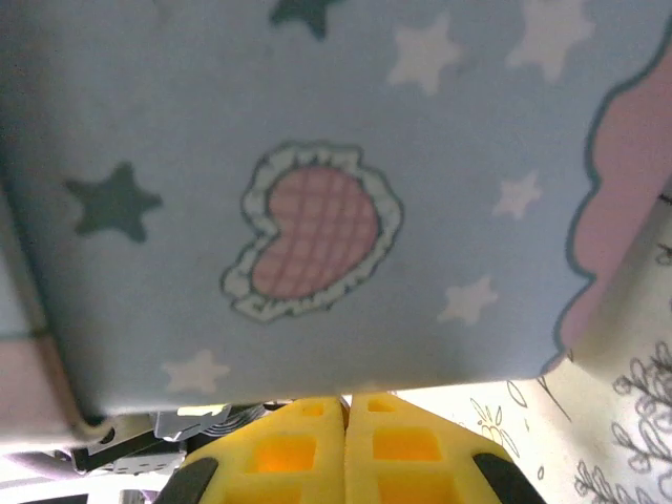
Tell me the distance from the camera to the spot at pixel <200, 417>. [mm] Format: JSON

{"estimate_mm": 132}

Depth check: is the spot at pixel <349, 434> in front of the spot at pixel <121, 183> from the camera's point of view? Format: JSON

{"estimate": false}

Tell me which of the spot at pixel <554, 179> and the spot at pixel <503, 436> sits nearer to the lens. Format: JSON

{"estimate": "spot at pixel <554, 179>"}

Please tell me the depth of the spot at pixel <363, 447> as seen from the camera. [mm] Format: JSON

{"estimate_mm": 66}

